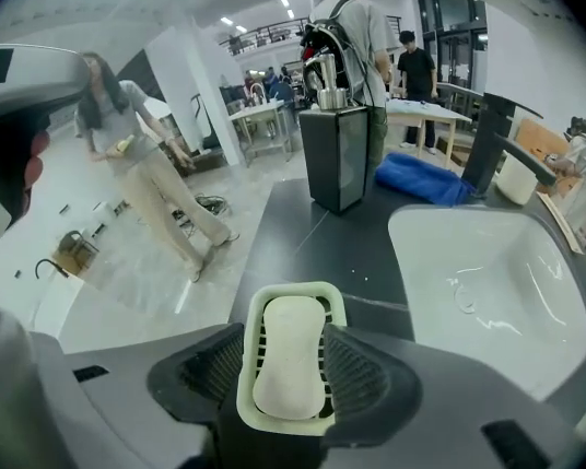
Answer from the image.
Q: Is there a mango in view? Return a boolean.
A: false
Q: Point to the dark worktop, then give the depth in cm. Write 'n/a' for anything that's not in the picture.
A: (332, 249), 20.8 cm
